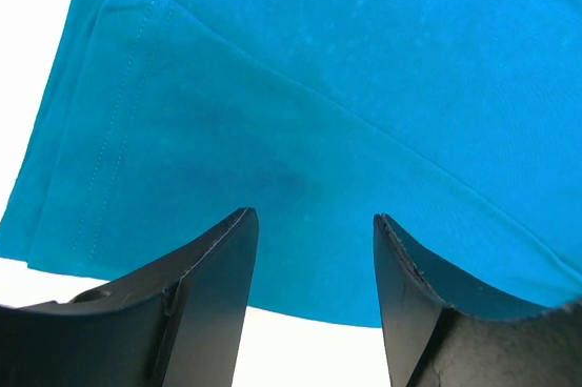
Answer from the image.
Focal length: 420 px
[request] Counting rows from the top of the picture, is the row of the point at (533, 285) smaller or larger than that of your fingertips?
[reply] larger
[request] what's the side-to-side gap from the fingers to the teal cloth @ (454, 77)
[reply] right 73 mm
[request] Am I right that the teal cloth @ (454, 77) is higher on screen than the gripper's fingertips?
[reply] yes
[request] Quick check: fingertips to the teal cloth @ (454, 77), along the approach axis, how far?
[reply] roughly 103 mm
